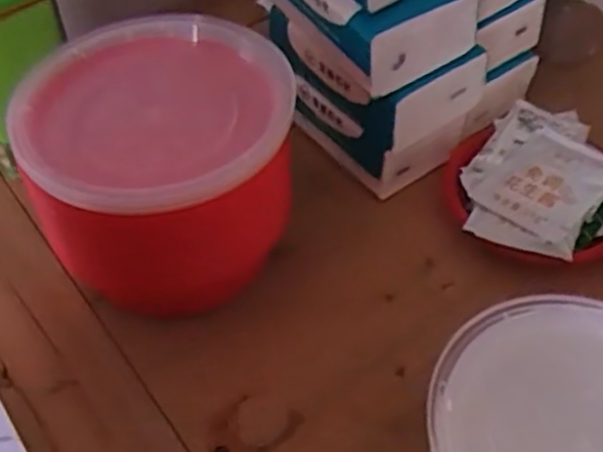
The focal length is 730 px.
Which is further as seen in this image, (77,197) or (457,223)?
(457,223)

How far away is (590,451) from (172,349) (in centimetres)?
27.3

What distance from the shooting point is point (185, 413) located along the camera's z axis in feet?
1.549

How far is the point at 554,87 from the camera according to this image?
0.675 meters

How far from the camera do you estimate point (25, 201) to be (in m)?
0.601

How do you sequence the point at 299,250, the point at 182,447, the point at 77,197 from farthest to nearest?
the point at 299,250 → the point at 182,447 → the point at 77,197

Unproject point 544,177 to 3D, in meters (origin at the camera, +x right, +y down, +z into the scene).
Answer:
(0.184, -0.037, 0.553)

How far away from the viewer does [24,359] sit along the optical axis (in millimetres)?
506

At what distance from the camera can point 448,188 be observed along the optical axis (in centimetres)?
58.6

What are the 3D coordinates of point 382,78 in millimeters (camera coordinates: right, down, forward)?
(56, -101, 500)

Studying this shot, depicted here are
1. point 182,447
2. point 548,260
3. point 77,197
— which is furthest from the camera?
point 548,260

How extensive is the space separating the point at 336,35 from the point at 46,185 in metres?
0.222

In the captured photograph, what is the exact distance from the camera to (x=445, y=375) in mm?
406

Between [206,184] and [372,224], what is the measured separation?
19.9 centimetres

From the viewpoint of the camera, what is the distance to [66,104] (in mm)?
481

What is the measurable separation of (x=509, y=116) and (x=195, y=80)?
0.274 metres

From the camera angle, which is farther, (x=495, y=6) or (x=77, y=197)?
(x=495, y=6)

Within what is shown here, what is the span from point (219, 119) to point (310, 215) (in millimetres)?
154

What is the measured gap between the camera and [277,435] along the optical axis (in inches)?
18.15

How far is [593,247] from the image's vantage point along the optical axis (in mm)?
531

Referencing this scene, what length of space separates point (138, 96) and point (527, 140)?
309 millimetres

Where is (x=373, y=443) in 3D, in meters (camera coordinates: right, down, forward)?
(0.045, 0.134, 0.452)

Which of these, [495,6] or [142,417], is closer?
[142,417]
